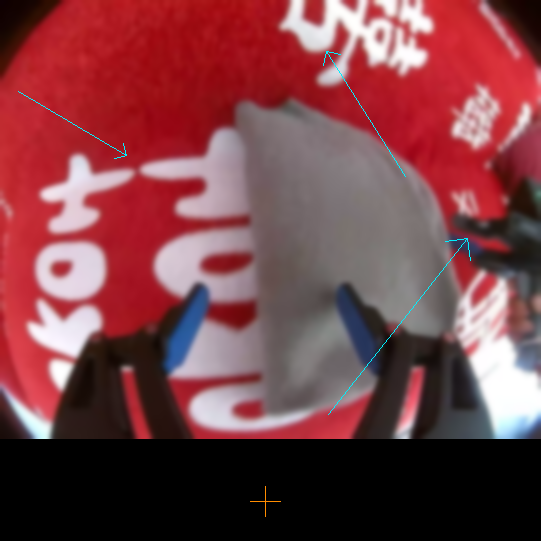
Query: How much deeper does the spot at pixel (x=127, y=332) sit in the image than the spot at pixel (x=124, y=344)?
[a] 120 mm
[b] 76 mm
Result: b
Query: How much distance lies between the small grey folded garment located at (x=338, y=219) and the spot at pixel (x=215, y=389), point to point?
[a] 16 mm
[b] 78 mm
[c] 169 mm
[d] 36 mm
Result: c
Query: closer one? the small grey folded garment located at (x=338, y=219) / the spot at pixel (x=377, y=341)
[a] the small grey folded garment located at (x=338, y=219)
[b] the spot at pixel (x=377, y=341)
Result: b
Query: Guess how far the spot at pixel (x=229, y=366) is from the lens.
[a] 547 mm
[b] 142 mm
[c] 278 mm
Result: b
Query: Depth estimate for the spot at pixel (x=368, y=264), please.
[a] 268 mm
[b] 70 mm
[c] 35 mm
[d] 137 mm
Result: d
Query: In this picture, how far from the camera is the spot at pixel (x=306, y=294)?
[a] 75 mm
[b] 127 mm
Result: b
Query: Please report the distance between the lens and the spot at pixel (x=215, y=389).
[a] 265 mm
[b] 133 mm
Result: b
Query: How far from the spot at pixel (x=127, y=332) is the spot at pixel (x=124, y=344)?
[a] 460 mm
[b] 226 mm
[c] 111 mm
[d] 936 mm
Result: c
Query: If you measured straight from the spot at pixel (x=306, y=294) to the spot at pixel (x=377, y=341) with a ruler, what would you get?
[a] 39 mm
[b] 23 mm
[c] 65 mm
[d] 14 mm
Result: c
